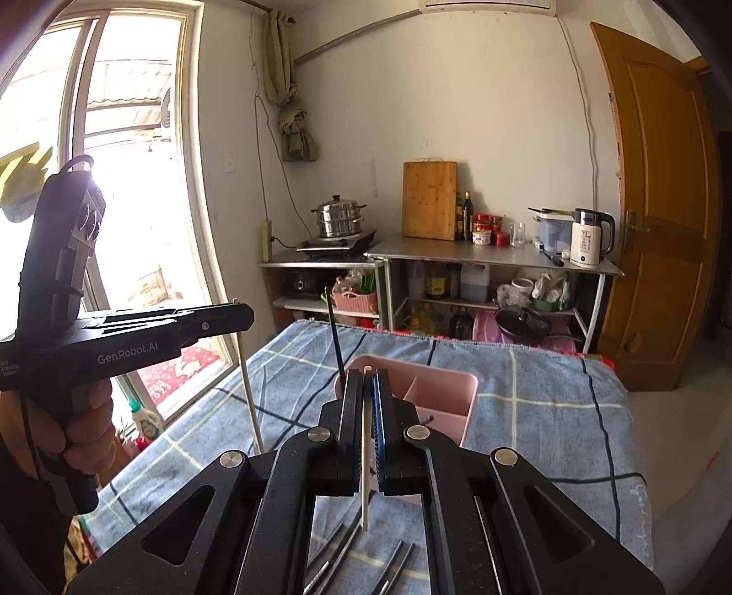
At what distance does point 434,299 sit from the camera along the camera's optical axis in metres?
1.55

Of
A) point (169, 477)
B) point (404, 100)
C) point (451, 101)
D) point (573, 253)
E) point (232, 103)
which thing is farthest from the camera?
point (404, 100)

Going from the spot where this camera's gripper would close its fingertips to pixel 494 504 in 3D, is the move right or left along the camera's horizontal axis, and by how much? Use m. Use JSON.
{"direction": "right", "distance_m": 0.034}

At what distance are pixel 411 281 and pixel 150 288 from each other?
3.63 meters

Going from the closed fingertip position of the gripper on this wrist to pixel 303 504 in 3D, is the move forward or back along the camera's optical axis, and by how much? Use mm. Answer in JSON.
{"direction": "back", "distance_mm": 75}

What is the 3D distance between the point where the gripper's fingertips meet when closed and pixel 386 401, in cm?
3.5

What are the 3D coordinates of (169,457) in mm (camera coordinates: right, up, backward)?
(-323, -249, -333)

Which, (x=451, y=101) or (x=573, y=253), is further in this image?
(x=451, y=101)

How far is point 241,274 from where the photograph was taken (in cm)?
142.6

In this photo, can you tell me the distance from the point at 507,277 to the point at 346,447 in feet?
5.30

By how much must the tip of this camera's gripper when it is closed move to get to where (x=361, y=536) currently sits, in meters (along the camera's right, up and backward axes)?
(-0.004, -0.221, -0.110)

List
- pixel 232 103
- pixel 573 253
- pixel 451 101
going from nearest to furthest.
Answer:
pixel 573 253, pixel 232 103, pixel 451 101

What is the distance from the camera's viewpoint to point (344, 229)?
1.44 meters

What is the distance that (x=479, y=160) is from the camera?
129.0 centimetres

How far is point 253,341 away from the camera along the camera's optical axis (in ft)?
5.11

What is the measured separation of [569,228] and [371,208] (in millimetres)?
1141

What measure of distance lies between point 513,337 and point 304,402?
3.425 ft

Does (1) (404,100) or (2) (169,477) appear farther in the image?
(1) (404,100)

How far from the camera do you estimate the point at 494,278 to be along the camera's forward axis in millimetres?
1462

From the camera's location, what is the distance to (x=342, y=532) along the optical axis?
24.7cm

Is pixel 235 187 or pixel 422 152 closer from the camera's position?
pixel 235 187

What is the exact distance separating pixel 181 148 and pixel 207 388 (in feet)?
4.27

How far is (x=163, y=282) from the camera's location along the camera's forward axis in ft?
10.86

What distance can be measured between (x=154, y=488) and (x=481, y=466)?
46.9 centimetres

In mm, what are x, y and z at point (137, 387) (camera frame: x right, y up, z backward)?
(-1031, -363, -937)

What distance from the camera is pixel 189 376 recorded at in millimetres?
1640

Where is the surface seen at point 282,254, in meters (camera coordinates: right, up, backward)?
(-0.482, 0.316, -1.605)
